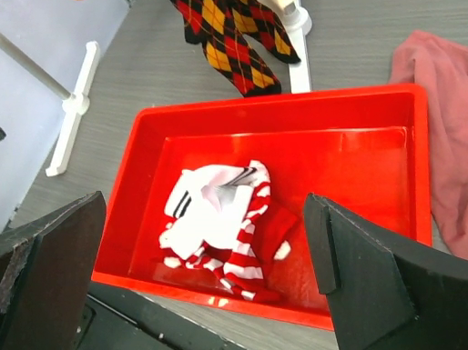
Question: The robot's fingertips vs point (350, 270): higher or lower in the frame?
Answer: higher

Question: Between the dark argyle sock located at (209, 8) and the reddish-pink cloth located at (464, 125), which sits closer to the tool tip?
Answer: the dark argyle sock

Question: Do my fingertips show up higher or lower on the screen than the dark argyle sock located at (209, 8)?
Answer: lower

